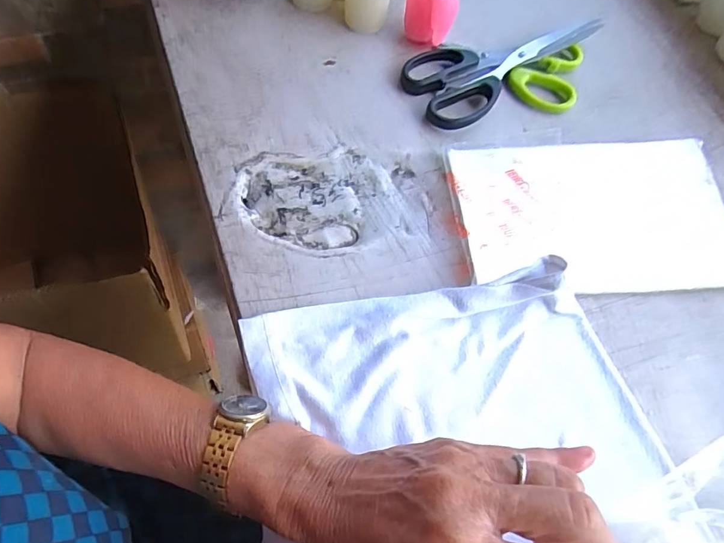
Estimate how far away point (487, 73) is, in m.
0.35
